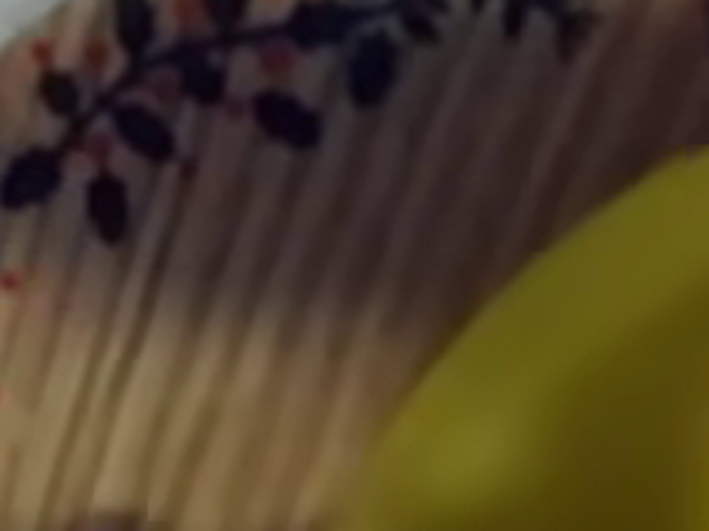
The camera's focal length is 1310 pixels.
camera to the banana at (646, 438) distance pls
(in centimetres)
Roughly 11.5 cm.
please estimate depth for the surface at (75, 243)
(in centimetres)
It's 15.0 cm away.
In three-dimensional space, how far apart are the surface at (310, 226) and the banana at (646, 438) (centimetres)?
Looks like 4.7 cm.
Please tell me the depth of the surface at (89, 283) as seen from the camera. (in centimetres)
I'd estimate 15.1 cm.
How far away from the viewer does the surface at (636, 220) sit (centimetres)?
Close to 11.7 cm.
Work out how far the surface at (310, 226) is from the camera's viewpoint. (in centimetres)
Estimated at 14.5 cm.
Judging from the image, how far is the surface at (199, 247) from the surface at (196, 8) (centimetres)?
Straight line: 2.7 cm.
